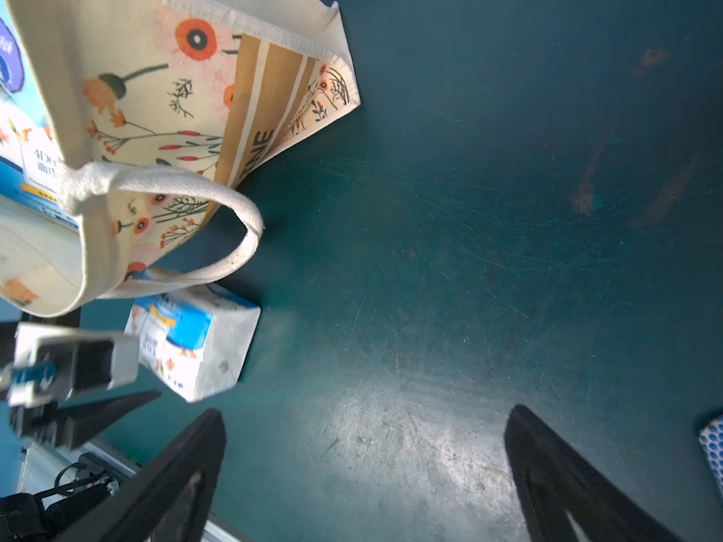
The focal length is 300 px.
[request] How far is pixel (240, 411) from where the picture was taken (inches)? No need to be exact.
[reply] It's 14 inches away.
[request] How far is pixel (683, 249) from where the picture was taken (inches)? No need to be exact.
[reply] It's 8 inches away.
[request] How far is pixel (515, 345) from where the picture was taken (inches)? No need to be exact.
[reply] It's 9 inches away.
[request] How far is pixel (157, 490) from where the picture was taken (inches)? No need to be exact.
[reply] It's 3 inches away.
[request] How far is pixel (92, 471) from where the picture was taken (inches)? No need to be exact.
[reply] It's 17 inches away.
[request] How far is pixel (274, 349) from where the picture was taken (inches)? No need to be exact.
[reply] It's 13 inches away.
